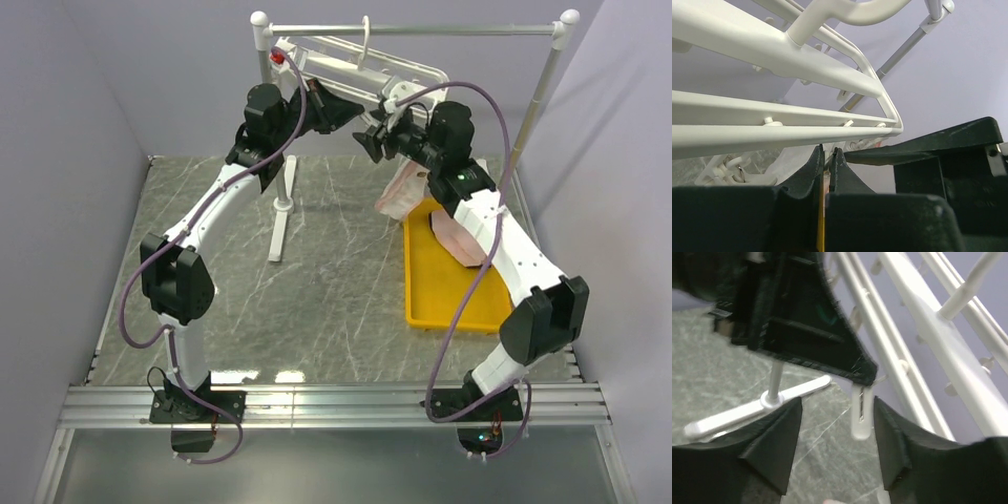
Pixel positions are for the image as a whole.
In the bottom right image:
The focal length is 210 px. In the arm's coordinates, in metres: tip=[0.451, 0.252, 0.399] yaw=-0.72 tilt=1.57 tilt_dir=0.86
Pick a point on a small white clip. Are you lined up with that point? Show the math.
Small white clip: pixel (862, 412)
Going straight down, the gripper lands at: (781, 496)
Gap right in the image: about 0.020 m
Gap up in the image: about -0.004 m
Image right, in the arm's axes = (cos(yaw), sin(yaw)) = (cos(-0.72), sin(-0.72)) = (0.752, -0.659)
Image up, in the arm's axes = (-sin(yaw), cos(yaw)) = (0.659, 0.752)
Move = gap right * image right + gap up * image up = 0.020 * (0.752, -0.659) + (-0.004) * (0.659, 0.752) = (0.012, -0.016) m
Target = tip + move = (0.451, 0.252) + (0.012, -0.016) = (0.463, 0.236) m
Length of the move = sqrt(0.012^2 + (-0.016)^2) = 0.02000 m
Lined up (within 0.02 m)? 0.02000 >= 0.02, so no
